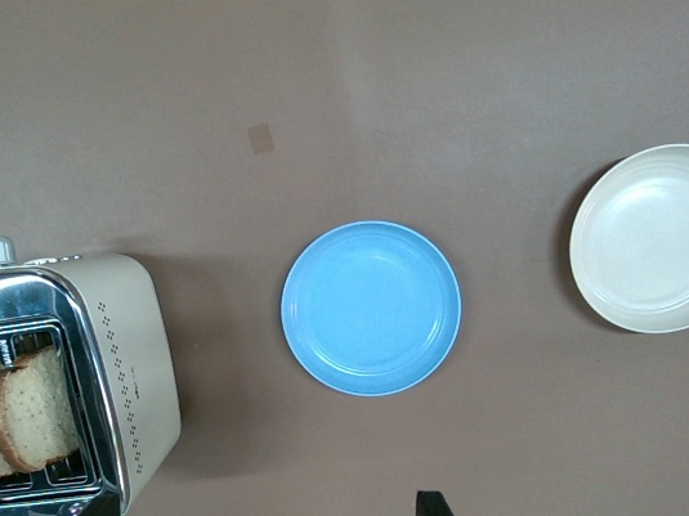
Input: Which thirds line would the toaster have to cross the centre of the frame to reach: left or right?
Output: right
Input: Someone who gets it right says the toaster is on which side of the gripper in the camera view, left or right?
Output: left
